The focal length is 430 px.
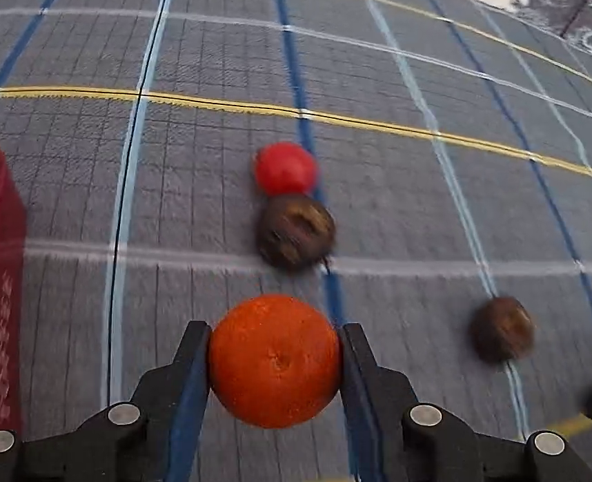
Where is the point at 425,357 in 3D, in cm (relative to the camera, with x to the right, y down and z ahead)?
(6.6, 5.9, 20.3)

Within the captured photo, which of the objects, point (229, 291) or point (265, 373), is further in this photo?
point (229, 291)

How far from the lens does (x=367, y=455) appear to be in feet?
0.242

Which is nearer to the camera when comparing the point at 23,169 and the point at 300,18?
the point at 23,169

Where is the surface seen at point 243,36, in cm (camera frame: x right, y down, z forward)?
(-3.9, -15.9, 30.2)

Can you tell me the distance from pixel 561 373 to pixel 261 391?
0.728 ft

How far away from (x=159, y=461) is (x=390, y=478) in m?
0.040

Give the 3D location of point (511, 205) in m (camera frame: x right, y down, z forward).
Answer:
(0.160, -0.025, 0.284)

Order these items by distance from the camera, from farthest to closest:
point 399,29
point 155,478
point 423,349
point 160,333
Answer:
point 399,29 → point 423,349 → point 160,333 → point 155,478

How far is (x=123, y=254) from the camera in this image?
0.188 metres

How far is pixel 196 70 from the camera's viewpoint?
0.874 ft

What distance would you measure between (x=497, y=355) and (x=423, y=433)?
15.7 centimetres

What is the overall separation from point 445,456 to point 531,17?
40.65 inches

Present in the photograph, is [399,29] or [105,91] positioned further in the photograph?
[399,29]

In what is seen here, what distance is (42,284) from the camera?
169 mm

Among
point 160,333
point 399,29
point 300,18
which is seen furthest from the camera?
point 399,29

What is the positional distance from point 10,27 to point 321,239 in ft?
0.960

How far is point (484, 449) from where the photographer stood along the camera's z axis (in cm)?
6.8

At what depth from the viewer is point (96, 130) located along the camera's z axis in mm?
220

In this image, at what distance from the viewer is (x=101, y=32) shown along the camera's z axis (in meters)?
0.266

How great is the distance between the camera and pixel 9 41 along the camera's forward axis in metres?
0.240

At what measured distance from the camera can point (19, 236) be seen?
16.7 centimetres

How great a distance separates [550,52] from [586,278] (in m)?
0.431
